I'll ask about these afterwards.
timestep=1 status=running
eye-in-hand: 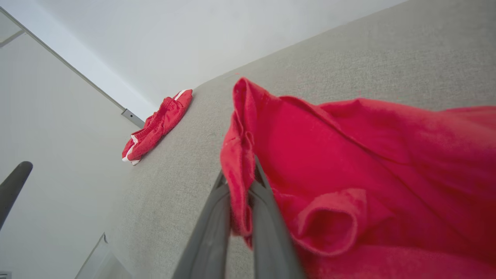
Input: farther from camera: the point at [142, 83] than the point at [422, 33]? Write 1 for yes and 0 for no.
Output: 1
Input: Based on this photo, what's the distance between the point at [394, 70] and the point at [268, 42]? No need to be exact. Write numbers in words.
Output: Forty-four centimetres.
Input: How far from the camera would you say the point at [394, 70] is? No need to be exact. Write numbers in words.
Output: Twenty centimetres.
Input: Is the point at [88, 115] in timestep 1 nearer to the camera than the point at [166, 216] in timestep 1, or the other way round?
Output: The point at [166, 216] in timestep 1.
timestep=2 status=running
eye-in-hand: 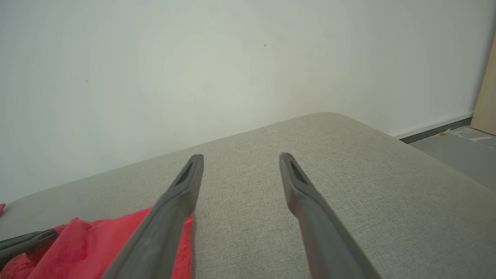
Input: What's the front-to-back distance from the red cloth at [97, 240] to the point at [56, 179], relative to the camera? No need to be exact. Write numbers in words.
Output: Forty-six centimetres.
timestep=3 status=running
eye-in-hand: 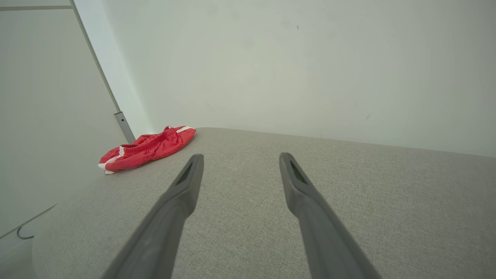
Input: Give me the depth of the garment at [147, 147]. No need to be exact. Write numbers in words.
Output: Forty-seven centimetres.
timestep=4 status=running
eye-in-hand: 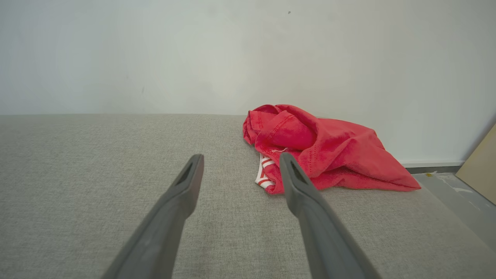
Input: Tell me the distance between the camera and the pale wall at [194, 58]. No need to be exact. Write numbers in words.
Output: Forty-nine centimetres.
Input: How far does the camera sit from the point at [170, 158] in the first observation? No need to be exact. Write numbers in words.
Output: Thirty-six centimetres.
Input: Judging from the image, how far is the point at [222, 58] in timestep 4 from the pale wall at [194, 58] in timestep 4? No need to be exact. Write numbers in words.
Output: Seven centimetres.
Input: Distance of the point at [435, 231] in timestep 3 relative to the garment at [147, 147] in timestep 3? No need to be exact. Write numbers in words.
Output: Fifty-three centimetres.
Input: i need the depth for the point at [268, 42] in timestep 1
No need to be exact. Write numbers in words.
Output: Fifty-eight centimetres.
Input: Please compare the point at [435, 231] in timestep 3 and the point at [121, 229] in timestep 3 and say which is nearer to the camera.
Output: The point at [435, 231] in timestep 3.
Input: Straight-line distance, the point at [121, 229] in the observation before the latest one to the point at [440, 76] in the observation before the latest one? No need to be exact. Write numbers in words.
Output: Sixty-seven centimetres.
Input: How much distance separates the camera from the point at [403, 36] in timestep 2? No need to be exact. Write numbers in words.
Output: Sixty-five centimetres.
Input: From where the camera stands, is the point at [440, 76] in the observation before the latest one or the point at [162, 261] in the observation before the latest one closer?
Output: The point at [162, 261] in the observation before the latest one.
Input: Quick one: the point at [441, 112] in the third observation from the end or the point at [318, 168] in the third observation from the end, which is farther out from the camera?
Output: The point at [441, 112] in the third observation from the end.
